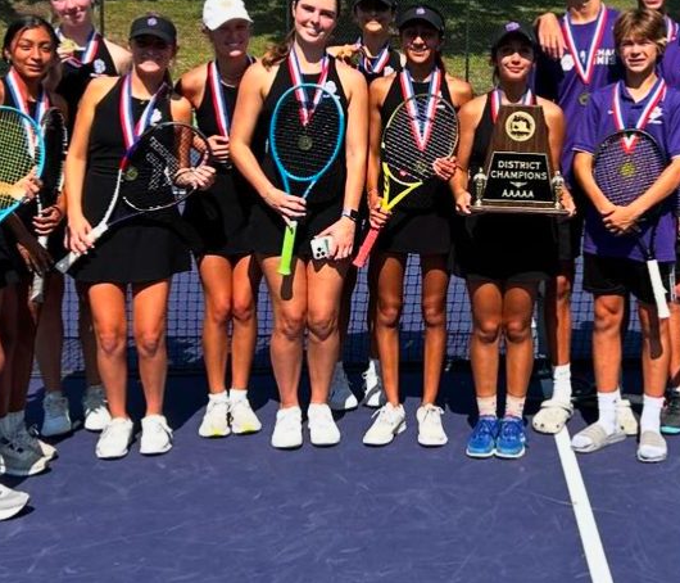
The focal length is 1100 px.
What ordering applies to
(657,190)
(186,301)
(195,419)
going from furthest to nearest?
(186,301)
(195,419)
(657,190)

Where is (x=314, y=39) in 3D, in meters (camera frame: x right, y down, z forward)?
(-0.11, -1.08, 4.65)

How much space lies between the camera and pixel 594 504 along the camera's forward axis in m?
4.41

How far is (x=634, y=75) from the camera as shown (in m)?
4.51

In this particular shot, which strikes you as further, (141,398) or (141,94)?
(141,398)

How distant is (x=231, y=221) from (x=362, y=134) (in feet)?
2.33

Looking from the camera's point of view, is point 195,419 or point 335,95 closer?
point 335,95

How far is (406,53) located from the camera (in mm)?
4834

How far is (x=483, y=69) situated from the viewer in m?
18.7

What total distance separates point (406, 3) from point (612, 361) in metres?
17.9

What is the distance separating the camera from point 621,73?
183 inches

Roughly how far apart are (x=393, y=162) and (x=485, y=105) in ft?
1.58

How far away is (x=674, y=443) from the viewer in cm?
502

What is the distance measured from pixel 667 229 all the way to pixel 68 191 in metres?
2.54

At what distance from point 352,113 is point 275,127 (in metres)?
0.34

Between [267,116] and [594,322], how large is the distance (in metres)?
1.71

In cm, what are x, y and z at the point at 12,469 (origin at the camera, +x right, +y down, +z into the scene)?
(-135, 72, 490)

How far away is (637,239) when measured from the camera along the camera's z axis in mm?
4589

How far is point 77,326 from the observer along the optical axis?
7117mm

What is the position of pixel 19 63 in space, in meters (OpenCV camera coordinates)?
(-1.27, -0.92, 4.48)

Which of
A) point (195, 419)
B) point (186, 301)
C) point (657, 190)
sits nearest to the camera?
point (657, 190)

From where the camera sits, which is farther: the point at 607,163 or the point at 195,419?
the point at 195,419

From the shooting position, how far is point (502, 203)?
4.52 m
